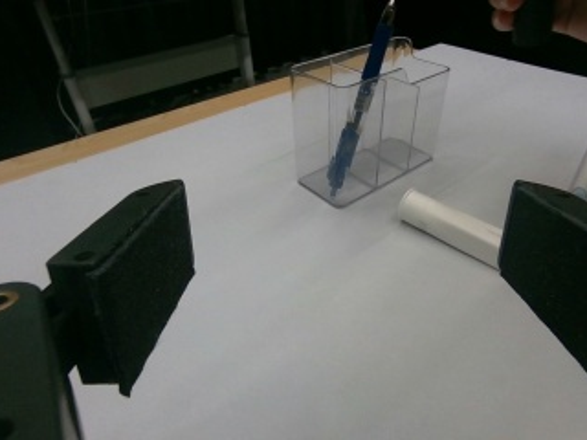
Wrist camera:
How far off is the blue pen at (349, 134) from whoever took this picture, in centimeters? The distance between the lens and the blue pen at (349, 134) is 29.2 cm.
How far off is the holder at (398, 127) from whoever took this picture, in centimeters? The distance between the lens and the holder at (398, 127) is 32.3 cm.
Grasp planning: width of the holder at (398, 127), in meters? For the holder at (398, 127), the width is 0.134 m.
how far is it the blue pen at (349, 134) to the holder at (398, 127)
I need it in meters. The distance of the blue pen at (349, 134) from the holder at (398, 127) is about 0.054 m.
